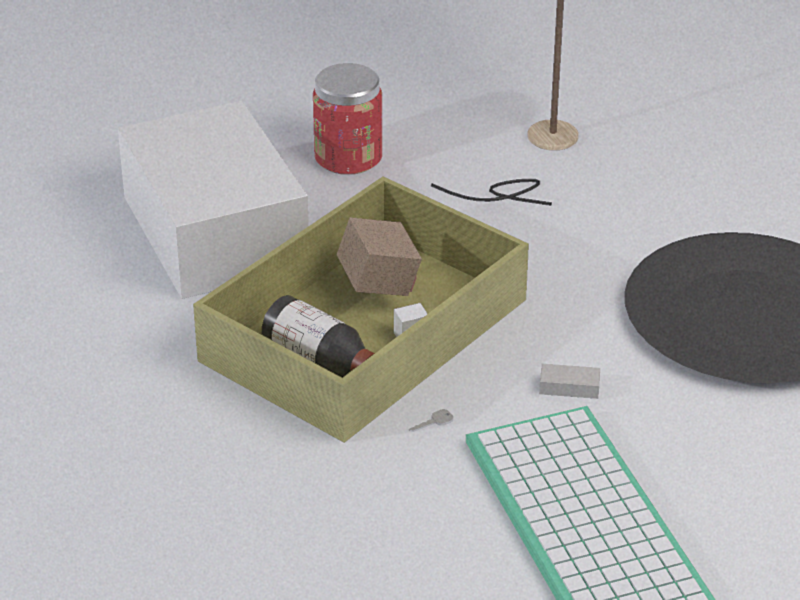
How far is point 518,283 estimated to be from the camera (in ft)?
6.994

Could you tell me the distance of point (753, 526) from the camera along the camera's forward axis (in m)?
1.884

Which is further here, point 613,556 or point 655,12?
point 655,12

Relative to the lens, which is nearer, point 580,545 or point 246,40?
point 580,545

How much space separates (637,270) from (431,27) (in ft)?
1.949

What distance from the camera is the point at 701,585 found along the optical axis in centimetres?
180.3

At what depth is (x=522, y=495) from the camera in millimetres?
1892

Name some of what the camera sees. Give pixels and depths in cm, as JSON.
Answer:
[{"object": "bottle", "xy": [314, 335], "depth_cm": 202.7}]

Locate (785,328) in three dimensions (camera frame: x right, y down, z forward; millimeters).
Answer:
(406, 30, 2115)

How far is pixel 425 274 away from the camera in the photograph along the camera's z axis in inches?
86.30

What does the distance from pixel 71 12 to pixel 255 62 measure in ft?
0.923

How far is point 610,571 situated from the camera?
1813 millimetres

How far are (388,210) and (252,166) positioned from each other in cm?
15.9

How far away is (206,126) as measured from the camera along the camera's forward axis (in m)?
2.257

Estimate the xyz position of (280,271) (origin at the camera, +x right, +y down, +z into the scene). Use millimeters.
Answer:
(-126, -30, 2120)

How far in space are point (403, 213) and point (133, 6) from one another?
650mm

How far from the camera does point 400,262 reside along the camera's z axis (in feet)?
6.862

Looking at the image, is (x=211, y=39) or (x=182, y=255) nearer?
(x=182, y=255)
